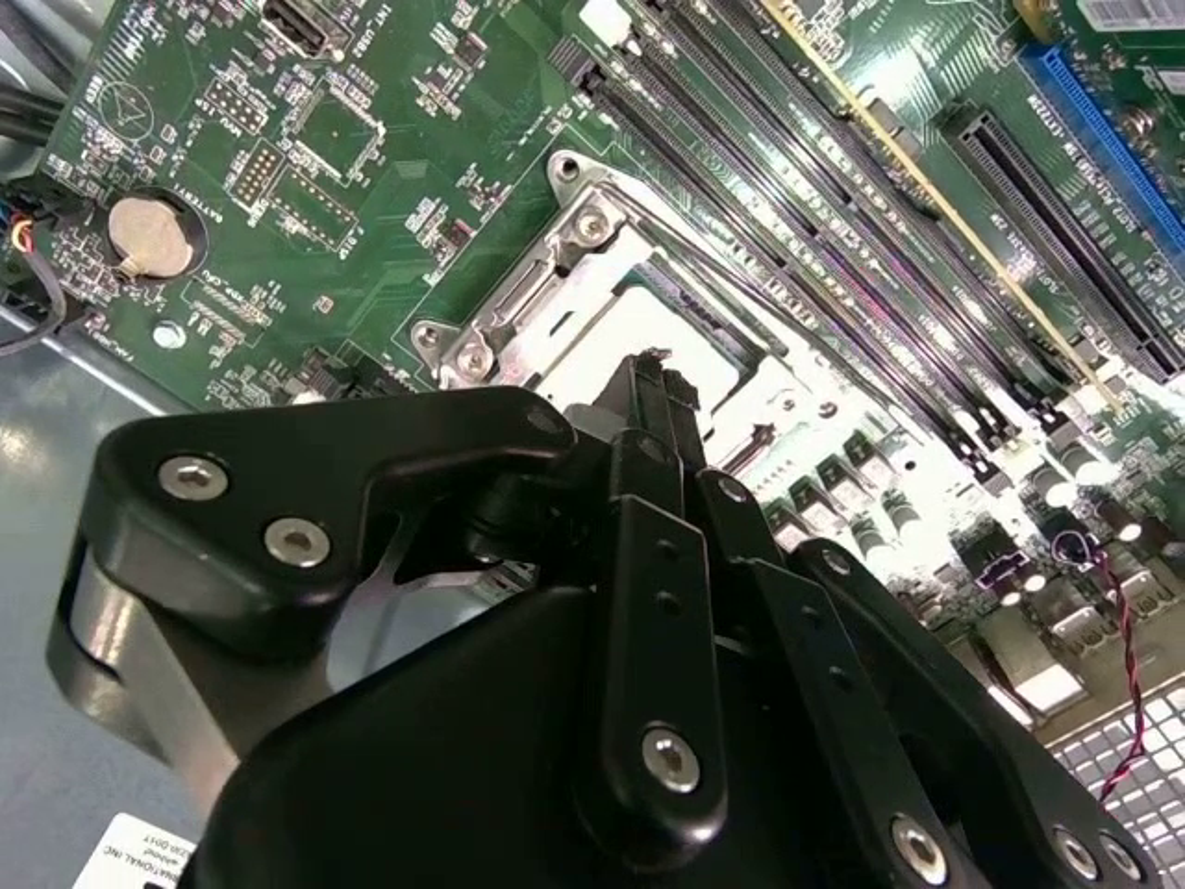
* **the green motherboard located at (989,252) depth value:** 144mm.
